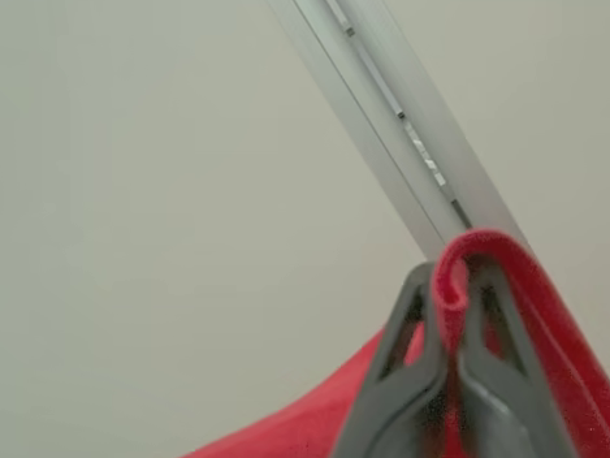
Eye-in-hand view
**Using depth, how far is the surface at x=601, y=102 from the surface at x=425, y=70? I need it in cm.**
Roughly 13 centimeters.

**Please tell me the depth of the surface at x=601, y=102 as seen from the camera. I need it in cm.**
Roughly 40 centimeters.

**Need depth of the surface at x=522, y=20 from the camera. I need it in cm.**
Roughly 42 centimeters.

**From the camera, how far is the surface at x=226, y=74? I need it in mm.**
Roughly 513 millimeters.

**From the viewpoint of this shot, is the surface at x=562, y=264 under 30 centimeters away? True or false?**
False.

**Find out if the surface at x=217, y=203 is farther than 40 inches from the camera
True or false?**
False.

